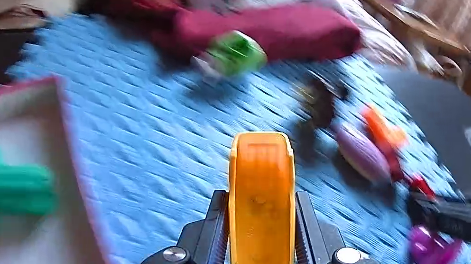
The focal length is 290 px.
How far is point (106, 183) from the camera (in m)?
0.202
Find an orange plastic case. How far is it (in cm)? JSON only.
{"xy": [261, 213], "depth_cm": 9.4}
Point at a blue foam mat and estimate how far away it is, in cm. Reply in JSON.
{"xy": [147, 131], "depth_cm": 25.2}
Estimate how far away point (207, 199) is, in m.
0.220
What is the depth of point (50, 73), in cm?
26.7
